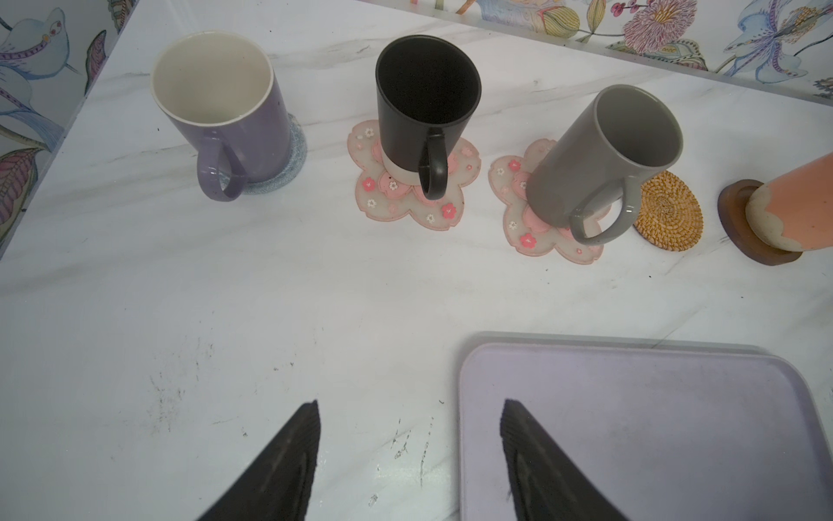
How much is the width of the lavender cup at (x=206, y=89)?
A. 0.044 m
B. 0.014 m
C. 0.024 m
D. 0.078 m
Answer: D. 0.078 m
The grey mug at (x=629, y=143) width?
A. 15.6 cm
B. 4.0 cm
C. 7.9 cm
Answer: C. 7.9 cm
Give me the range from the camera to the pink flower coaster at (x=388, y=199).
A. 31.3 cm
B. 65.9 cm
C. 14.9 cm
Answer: A. 31.3 cm
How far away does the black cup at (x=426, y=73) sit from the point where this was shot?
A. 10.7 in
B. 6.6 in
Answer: A. 10.7 in
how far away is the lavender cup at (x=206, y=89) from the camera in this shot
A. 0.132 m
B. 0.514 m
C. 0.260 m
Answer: C. 0.260 m
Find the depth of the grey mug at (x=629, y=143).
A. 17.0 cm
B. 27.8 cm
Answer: B. 27.8 cm
